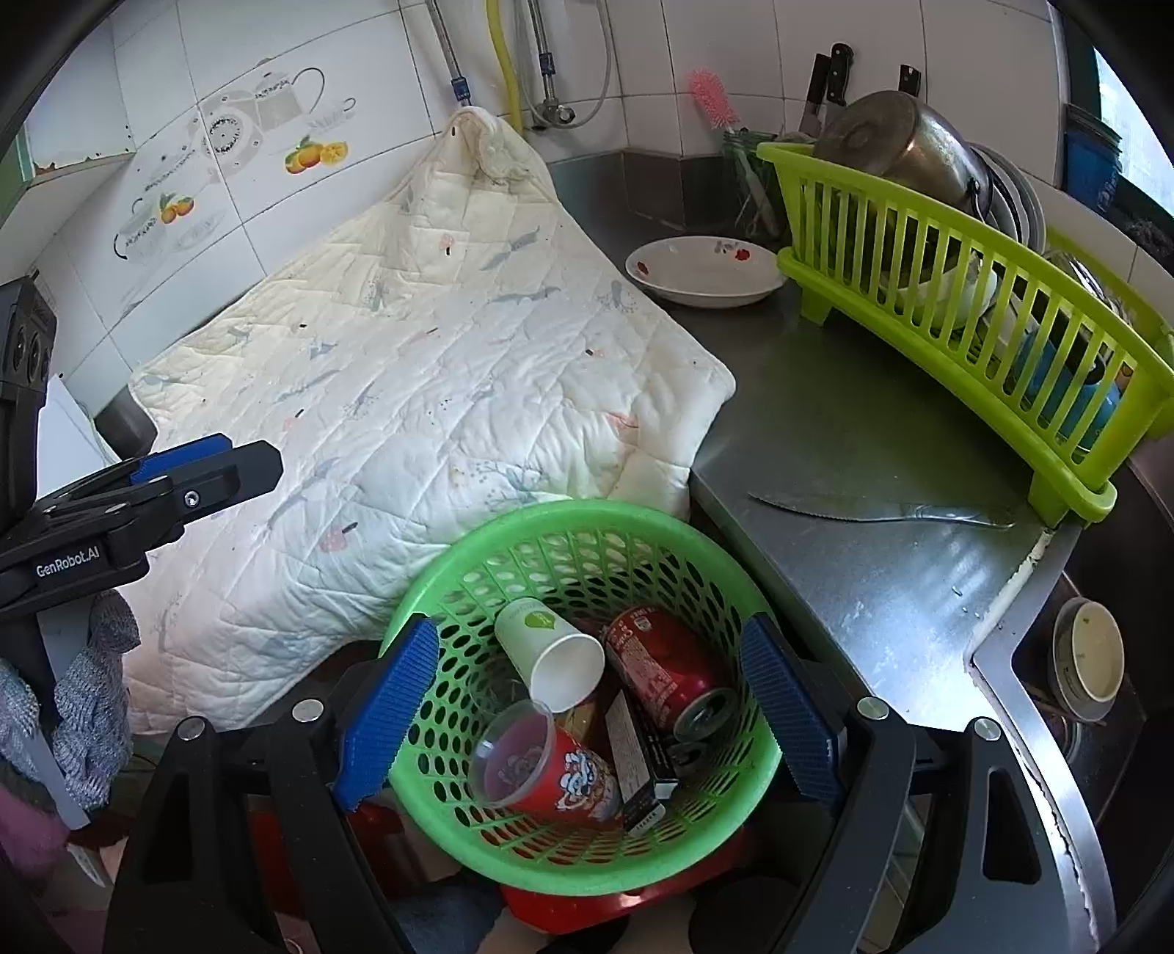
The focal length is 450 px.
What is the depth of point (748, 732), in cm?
24.9
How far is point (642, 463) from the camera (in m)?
0.320
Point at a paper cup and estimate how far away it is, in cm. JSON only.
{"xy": [560, 660], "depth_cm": 32.2}
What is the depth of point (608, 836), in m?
0.273
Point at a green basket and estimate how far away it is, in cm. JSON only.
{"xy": [588, 558], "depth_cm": 37.2}
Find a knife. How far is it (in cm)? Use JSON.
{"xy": [850, 508], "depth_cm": 26.3}
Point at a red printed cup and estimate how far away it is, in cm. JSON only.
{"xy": [503, 766], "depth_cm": 31.1}
